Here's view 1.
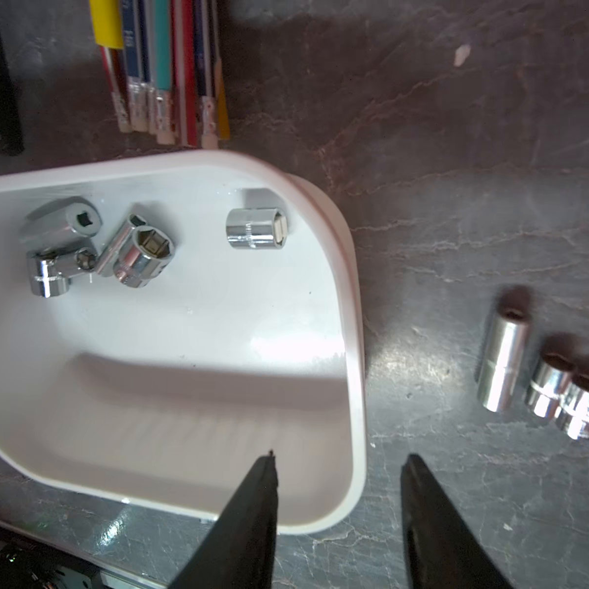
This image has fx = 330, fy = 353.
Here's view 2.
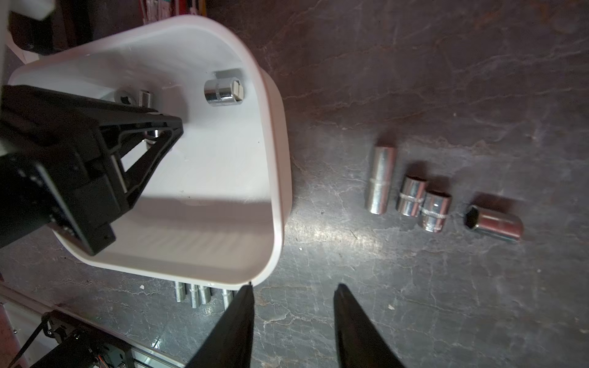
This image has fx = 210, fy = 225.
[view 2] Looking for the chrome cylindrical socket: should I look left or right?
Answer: right
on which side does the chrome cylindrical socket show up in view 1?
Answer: right
